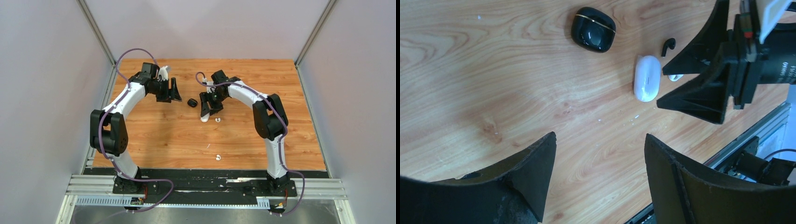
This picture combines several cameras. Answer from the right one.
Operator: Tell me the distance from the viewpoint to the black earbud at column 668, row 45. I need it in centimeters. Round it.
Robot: 31 centimeters.
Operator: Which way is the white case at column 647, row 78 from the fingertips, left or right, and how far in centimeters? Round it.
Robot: Right: 7 centimeters.
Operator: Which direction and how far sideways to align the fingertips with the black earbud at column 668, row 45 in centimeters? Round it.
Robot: Right: 10 centimeters.
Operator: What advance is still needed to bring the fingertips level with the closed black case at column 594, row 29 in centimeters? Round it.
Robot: 14 centimeters.
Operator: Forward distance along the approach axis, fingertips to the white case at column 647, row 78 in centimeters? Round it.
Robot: 14 centimeters.
